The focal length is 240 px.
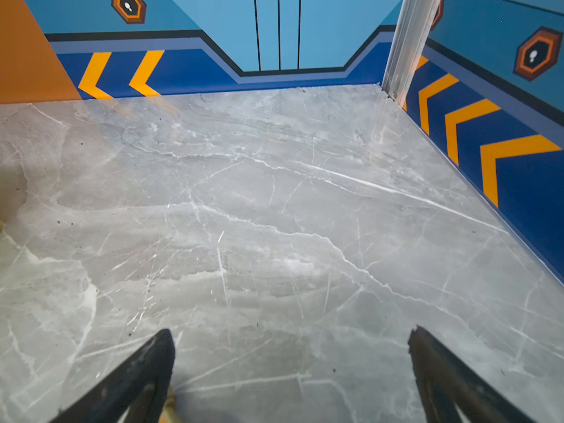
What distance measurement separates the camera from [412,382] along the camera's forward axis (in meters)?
0.152

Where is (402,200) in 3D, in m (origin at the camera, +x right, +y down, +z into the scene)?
(0.132, -0.012, 0.252)

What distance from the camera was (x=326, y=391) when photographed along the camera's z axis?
151 millimetres

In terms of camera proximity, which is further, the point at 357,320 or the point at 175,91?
the point at 175,91

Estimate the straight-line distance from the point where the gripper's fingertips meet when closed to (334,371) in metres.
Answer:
0.086

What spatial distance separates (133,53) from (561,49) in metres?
0.562

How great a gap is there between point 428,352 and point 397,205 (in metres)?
0.189

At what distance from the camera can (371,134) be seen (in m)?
0.330

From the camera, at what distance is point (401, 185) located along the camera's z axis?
0.265 m

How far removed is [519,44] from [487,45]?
0.140 ft

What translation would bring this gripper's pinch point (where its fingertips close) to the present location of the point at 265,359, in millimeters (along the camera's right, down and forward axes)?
(-14, 45, 68)

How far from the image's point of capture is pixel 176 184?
272mm

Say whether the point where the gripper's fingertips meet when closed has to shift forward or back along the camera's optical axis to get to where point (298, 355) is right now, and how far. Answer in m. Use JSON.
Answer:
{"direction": "forward", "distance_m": 0.069}

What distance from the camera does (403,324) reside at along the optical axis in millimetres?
174

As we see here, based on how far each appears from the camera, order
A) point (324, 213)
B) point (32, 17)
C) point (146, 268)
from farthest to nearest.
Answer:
point (32, 17) → point (324, 213) → point (146, 268)

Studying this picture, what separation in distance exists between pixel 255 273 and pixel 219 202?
88mm

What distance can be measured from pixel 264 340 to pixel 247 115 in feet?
0.988

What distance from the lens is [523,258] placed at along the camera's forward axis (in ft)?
0.671

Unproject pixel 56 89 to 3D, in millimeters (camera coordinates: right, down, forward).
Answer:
(-389, -199, 423)

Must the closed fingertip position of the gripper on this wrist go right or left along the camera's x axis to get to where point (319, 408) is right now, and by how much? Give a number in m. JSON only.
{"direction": "right", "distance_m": 0.020}

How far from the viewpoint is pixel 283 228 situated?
23.1 centimetres

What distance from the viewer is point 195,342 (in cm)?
17.1

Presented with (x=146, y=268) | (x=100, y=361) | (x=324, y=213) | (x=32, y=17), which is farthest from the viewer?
(x=32, y=17)

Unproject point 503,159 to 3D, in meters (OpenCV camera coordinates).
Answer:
(0.282, -0.062, 0.287)

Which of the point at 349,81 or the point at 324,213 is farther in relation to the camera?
the point at 349,81

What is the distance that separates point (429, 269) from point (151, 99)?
45.7 cm

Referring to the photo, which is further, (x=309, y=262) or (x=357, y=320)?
(x=309, y=262)
